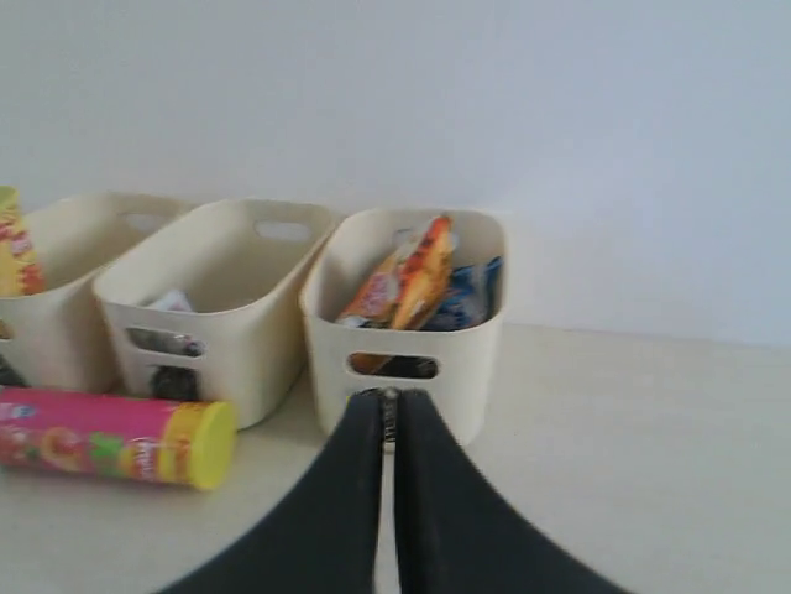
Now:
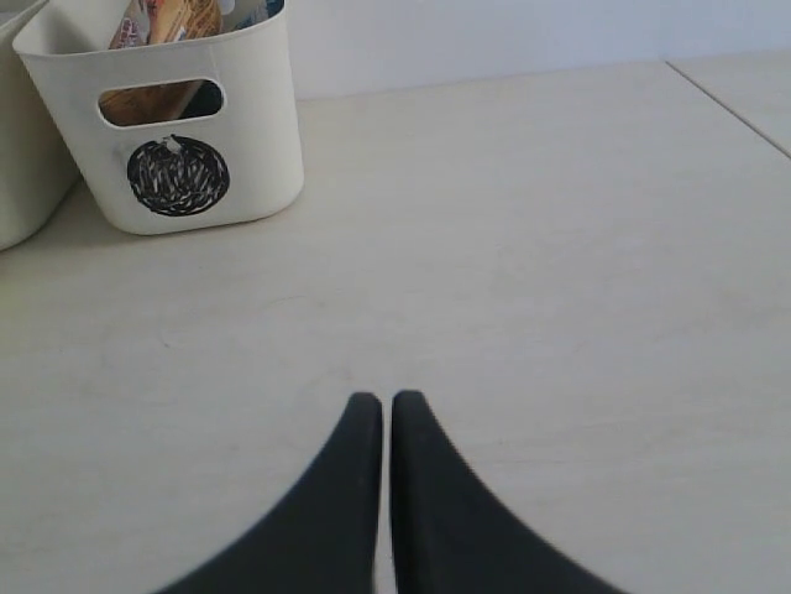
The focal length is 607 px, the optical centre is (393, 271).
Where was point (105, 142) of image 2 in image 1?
[342, 380]
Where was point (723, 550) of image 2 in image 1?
out of view
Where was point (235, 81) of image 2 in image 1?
[452, 361]
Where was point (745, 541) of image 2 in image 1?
out of view
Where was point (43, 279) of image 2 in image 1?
[268, 467]
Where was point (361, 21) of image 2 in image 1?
[555, 279]
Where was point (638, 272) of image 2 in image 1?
out of view
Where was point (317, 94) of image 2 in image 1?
[502, 324]
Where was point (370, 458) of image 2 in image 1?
on the gripper
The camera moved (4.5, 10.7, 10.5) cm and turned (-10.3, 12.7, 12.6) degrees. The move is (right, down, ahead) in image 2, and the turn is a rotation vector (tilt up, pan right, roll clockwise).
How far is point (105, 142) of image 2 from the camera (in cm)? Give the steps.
In image 1: (342, 380)
Lens distortion: small
Corrected for the turn = (342, 380) rotated by (10.3, -12.7, -12.6) degrees = (219, 296)
Disparity in y = 296 - 142 = 154 px
Pixels from centre = 296 - 271 = 25 px
Depth = (focal length · move down - pixels from centre · move ahead) / disparity = (607 · 10.7 - 25 · 10.5) / 154 = (6494.9 - 262.5) / 154 = 6232.4 / 154 = 40.5 cm
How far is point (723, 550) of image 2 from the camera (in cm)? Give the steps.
In image 1: out of view, so can't triangulate
Estimated depth ≈ 25.6 cm
